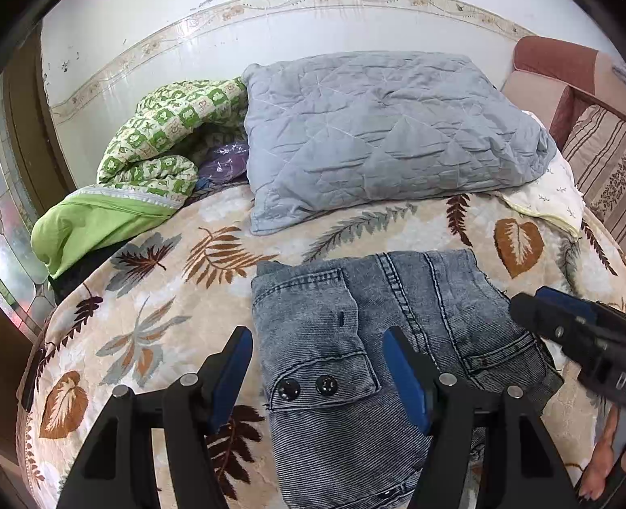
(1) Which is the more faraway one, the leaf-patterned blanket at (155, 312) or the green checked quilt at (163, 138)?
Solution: green checked quilt
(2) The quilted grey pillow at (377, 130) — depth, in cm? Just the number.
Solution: 35.1
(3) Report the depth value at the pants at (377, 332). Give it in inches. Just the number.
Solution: 7.2
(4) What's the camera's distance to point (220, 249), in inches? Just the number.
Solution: 14.8
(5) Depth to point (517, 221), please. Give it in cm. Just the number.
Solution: 34.0
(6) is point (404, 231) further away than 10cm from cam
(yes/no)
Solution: yes
